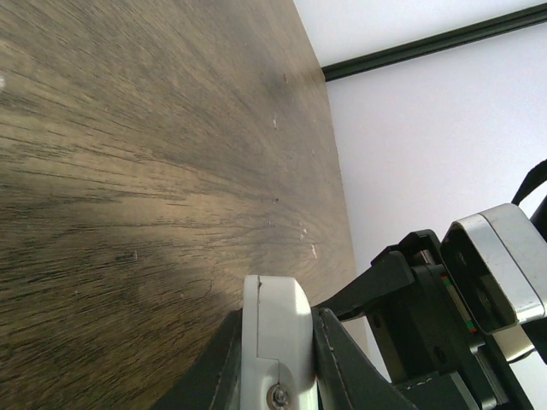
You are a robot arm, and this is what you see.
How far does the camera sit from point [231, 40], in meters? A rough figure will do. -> around 0.23 m
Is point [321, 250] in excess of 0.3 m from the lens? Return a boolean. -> true
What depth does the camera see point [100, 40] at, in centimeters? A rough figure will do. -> around 11 cm
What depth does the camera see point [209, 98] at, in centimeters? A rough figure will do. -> around 18 cm
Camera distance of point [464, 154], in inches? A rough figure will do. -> around 30 in
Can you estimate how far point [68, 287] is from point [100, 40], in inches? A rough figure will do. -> around 3 in
